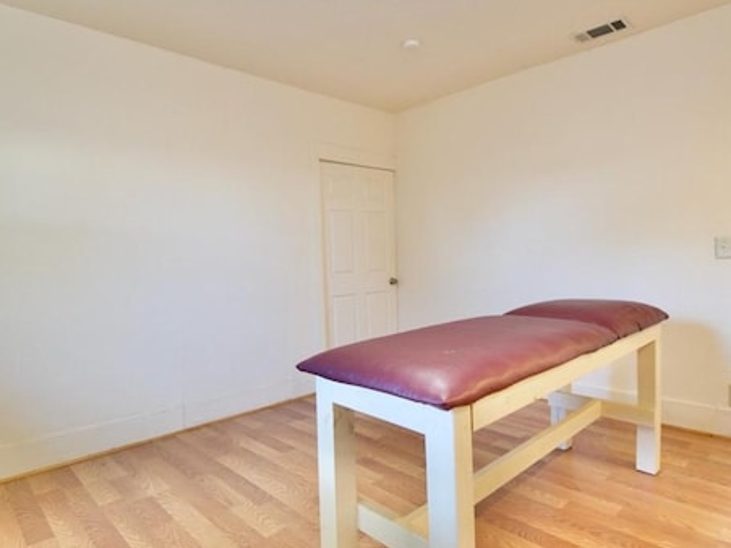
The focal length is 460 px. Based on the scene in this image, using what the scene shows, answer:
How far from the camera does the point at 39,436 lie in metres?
2.49

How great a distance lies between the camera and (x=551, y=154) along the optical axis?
3.08m

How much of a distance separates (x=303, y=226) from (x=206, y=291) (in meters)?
0.89

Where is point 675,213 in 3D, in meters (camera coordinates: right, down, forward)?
(1.80, -0.35, 2.57)

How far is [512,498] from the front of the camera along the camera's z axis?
1.97m

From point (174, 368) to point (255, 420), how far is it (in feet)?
2.06

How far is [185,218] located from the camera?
299 cm

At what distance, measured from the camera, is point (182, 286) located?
299 centimetres

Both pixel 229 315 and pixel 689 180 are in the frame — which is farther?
pixel 229 315

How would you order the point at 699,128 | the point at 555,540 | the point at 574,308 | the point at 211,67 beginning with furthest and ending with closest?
1. the point at 211,67
2. the point at 699,128
3. the point at 574,308
4. the point at 555,540

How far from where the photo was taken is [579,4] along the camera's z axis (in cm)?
229

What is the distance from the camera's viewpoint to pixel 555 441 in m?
1.76

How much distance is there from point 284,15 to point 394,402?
2.14m

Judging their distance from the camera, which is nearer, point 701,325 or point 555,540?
point 555,540

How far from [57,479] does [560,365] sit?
249 cm

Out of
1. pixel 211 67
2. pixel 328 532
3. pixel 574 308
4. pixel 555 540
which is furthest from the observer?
pixel 211 67

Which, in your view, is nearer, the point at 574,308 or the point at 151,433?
the point at 574,308

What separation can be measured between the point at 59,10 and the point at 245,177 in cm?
131

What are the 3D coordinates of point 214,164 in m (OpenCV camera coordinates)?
(-1.00, -0.73, 3.10)

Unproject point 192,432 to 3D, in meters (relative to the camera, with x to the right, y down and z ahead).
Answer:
(-1.09, 1.00, 2.97)

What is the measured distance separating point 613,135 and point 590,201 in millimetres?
426

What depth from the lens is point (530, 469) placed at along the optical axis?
221cm

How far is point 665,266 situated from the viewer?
2619 mm
